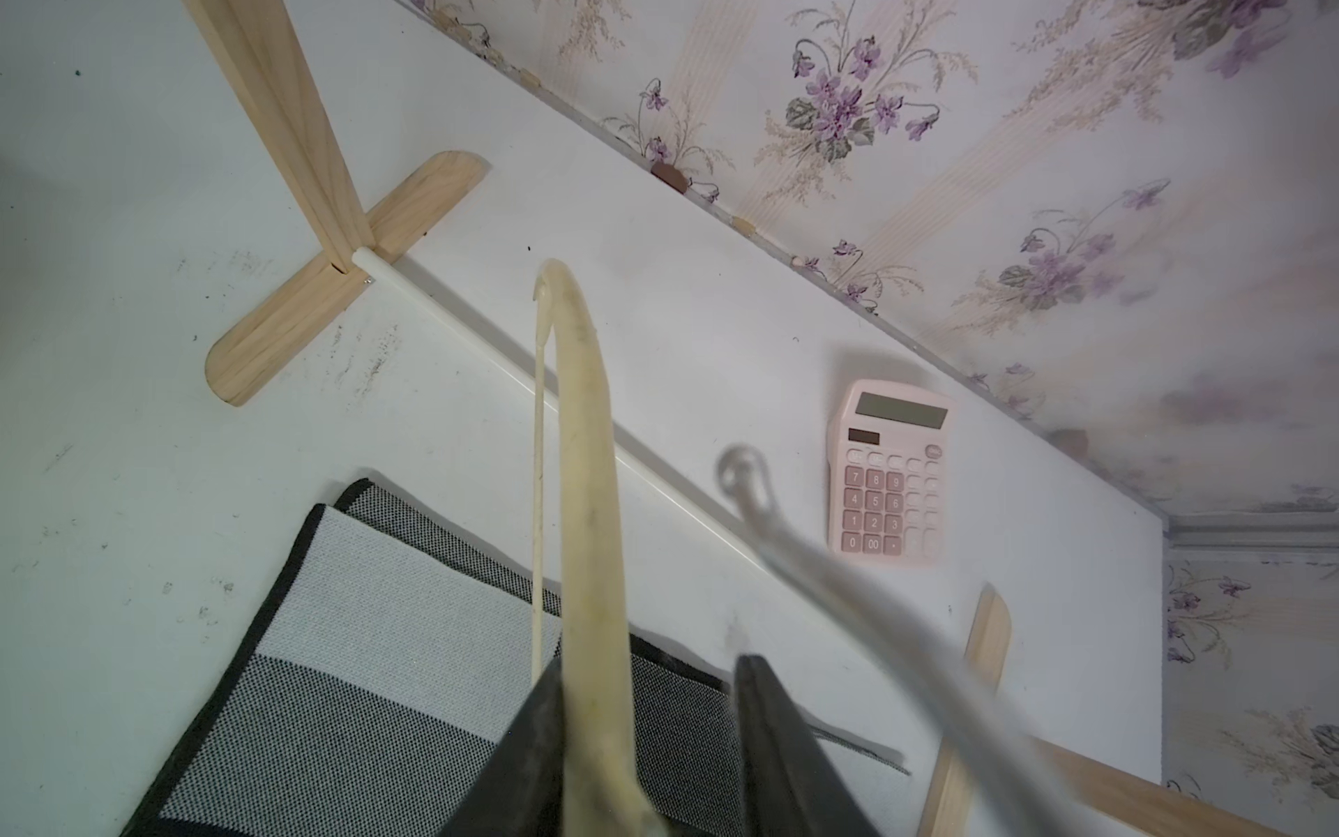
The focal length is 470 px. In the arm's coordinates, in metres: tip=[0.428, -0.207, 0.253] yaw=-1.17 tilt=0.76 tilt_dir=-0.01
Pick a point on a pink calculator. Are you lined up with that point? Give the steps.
Pink calculator: at (890, 425)
Going straight down, the gripper lands at: (532, 570)
Gap right in the picture: about 0.299 m
Gap up in the picture: about 0.108 m
Picture right, in the arm's axes = (cos(yaw), sin(yaw)) = (cos(-1.17), sin(-1.17)) = (0.390, -0.921)
Picture up, in the arm's axes = (-sin(yaw), cos(yaw)) = (0.921, 0.390)
Move = gap right * picture right + gap up * picture up = 0.299 * (0.390, -0.921) + 0.108 * (0.921, 0.390) = (0.216, -0.233) m
Target = tip + move = (0.428, -0.207) + (0.216, -0.233) = (0.644, -0.440) m
Distance to move = sqrt(0.216^2 + (-0.233)^2) = 0.318 m
Lined up (within 0.02 m)? 0.318 >= 0.02, so no
